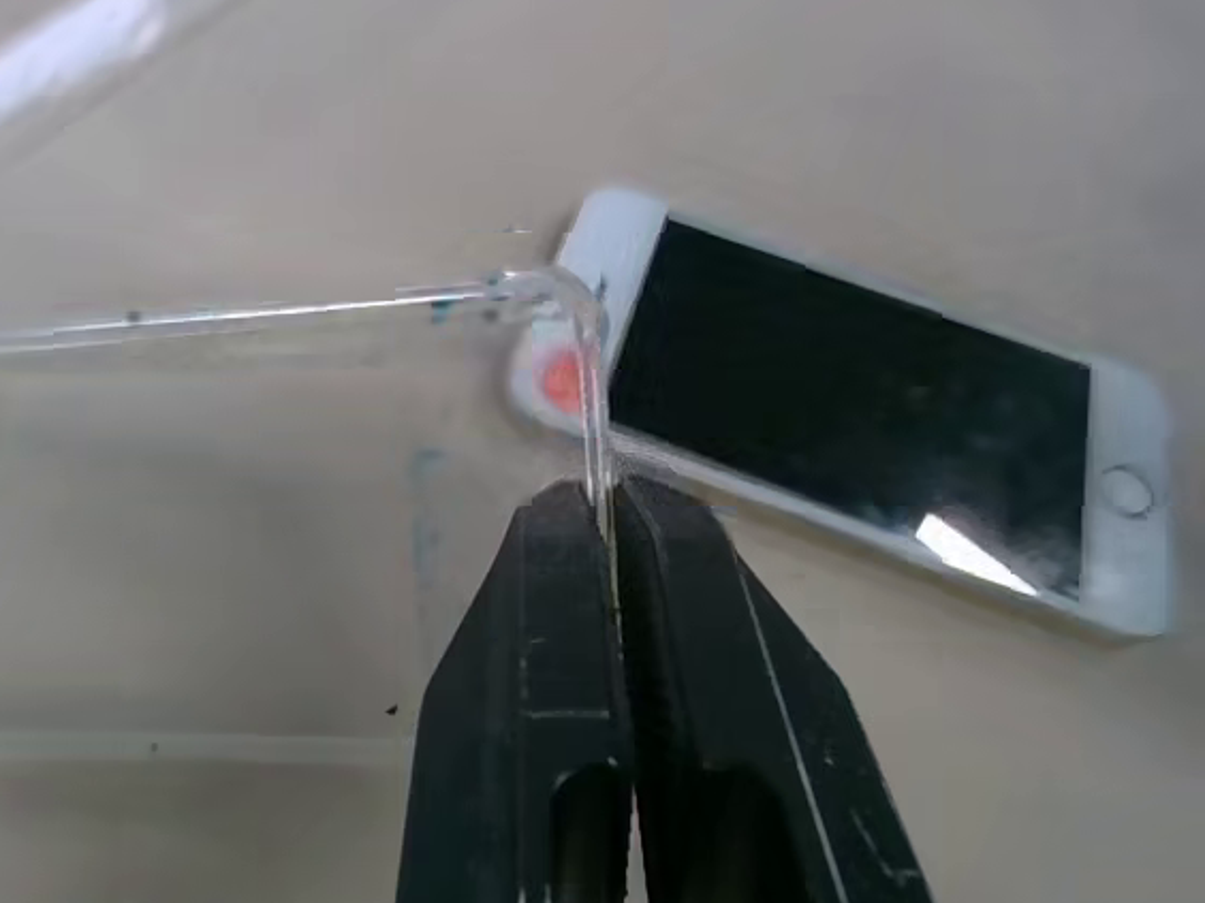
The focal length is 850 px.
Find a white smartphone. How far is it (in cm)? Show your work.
Pixel: (998, 460)
Opposite edges: (607, 318), (1166, 517)
Size in the image = √((1166 − 607)² + (517 − 318)²) = 593 px
Actual size ≈ 10.8 cm
Distance = focal length × actual size ÷ size in the image = 850 × 10.8 ÷ 593 = 15.5 cm
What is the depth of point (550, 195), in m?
0.167
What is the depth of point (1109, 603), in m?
0.141
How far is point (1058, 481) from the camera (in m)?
0.151
